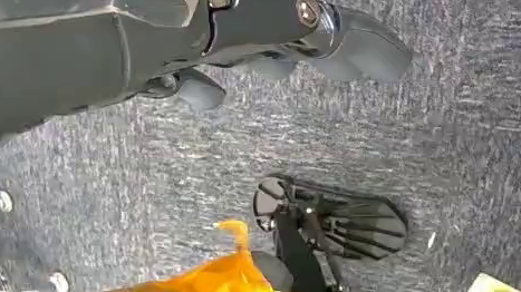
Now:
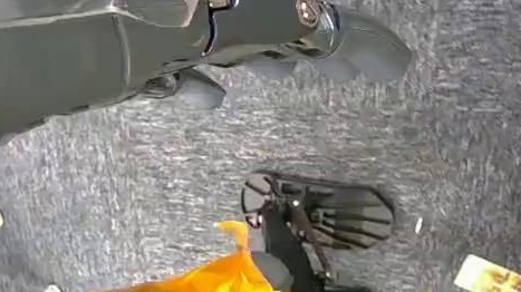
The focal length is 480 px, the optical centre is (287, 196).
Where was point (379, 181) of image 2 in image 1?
[395, 193]
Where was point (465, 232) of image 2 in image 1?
[478, 250]
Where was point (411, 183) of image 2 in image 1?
[426, 197]
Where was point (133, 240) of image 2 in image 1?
[141, 234]
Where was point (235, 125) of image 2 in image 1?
[252, 127]
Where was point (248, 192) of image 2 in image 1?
[261, 195]
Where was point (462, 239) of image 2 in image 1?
[474, 257]
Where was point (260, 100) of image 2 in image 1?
[279, 104]
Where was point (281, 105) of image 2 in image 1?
[300, 110]
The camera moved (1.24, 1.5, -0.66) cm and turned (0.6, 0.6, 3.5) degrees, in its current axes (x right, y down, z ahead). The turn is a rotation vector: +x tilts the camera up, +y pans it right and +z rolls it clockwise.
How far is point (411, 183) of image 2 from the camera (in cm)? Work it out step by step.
In image 1: (426, 197)
Lens distortion: small
With the camera's turn undone = (426, 197) rotated by (-0.6, -0.6, -3.5) degrees = (421, 194)
Shift in y = 194 − 183 = 11 px
Pixels from centre = 194 − 196 = -2 px
Depth = (focal length × move down − pixels from centre × move ahead) ÷ shift = (480 × 1.5 − (-2) × (-0.66)) ÷ 11 = (720 − 1.32) ÷ 11 = 718.68 ÷ 11 = 65.3 cm
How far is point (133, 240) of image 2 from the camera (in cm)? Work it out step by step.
In image 1: (141, 234)
Lens distortion: small
With the camera's turn undone = (141, 234) rotated by (-0.6, -0.6, -3.5) degrees = (138, 248)
Shift in y = 248 − 240 = 8 px, too small to triangulate
Estimated depth ≈ 88.3 cm
